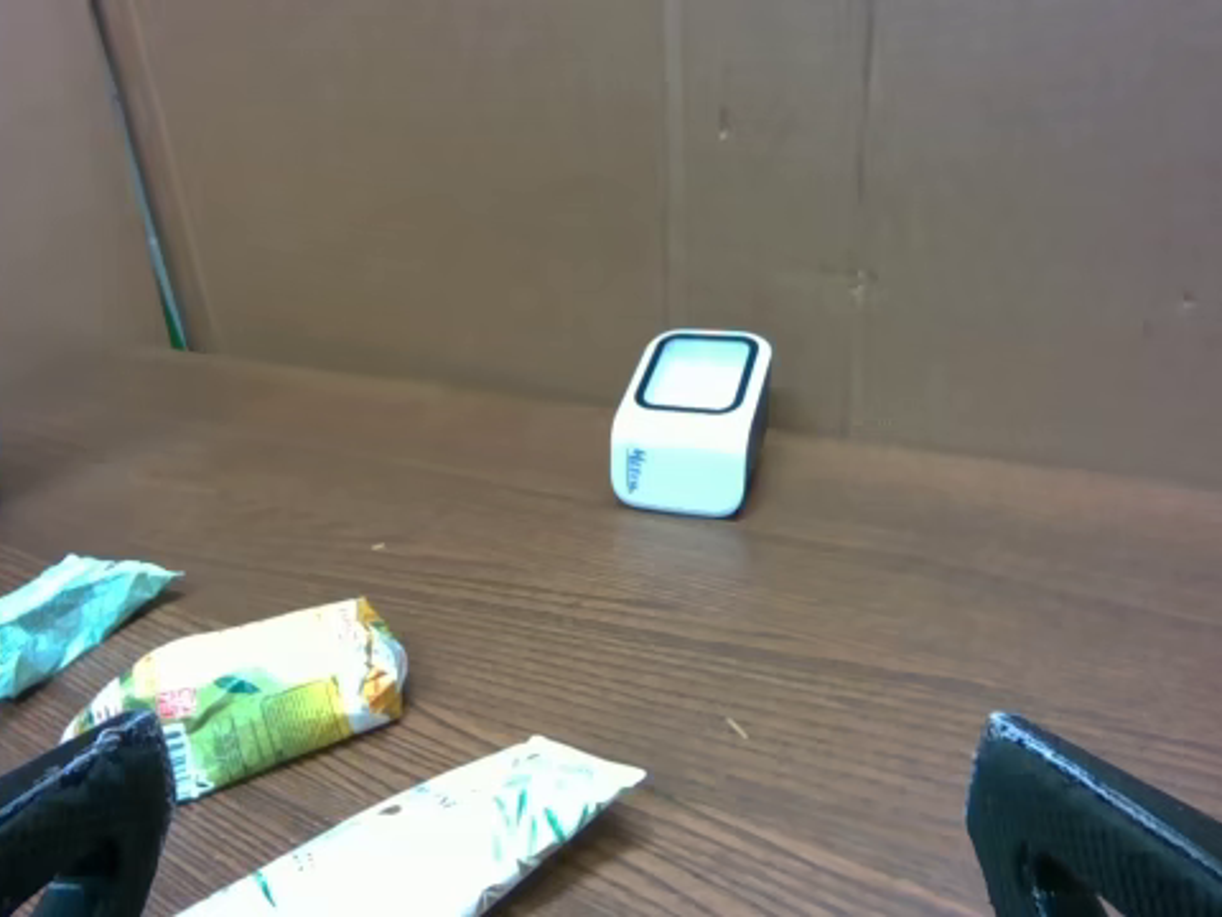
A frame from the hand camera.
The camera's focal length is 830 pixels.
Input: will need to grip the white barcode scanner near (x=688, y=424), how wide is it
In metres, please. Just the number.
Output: 0.09
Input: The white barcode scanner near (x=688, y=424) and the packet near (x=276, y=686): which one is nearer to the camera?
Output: packet
